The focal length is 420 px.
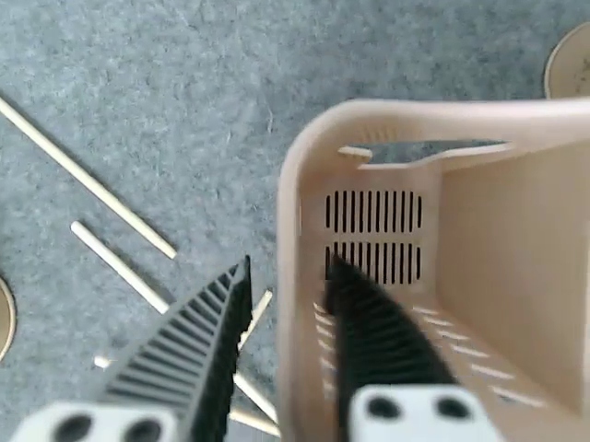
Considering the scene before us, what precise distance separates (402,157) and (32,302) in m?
0.228

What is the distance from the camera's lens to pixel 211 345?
0.094 m

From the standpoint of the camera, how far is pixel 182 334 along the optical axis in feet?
0.317

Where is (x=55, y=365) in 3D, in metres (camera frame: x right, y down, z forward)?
(-0.139, 0.083, 0.244)

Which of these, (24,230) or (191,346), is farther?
(24,230)

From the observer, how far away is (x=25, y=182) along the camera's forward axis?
24.2 cm

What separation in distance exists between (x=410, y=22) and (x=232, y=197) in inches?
5.53

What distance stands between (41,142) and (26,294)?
8.9cm

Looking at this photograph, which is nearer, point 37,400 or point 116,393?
point 116,393

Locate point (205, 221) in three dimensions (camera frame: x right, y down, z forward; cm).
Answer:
(-5.1, -0.1, 24.1)

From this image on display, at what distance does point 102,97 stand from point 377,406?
0.231 m

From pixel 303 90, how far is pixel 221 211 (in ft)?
0.274

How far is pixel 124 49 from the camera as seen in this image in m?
0.239

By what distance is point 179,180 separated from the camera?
0.240 meters

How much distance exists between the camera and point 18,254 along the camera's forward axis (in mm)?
243

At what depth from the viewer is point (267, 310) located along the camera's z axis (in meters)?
0.241

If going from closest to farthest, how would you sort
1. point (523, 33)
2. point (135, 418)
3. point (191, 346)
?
point (135, 418), point (191, 346), point (523, 33)

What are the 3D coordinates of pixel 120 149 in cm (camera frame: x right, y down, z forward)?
(-10.0, -4.2, 24.0)

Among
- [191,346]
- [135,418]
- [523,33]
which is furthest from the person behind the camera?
[523,33]

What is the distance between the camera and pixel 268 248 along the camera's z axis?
24.0cm

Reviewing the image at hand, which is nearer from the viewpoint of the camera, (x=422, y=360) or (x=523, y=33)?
(x=422, y=360)

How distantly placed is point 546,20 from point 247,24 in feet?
0.550

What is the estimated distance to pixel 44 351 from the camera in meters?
0.244
